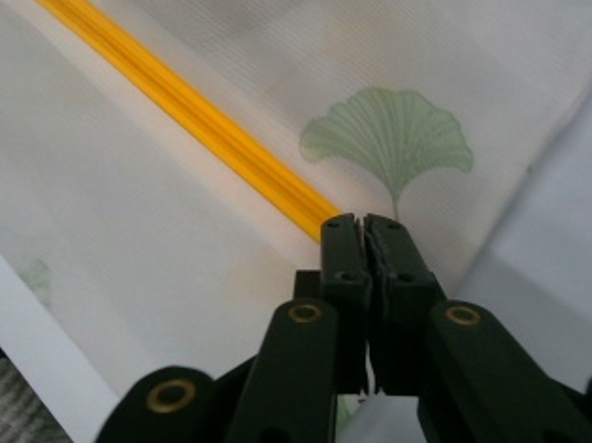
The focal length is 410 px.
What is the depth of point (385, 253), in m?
0.09
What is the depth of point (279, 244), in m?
0.14
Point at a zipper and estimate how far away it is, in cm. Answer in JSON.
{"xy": [202, 112], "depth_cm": 16.2}
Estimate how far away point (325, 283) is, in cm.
7.7
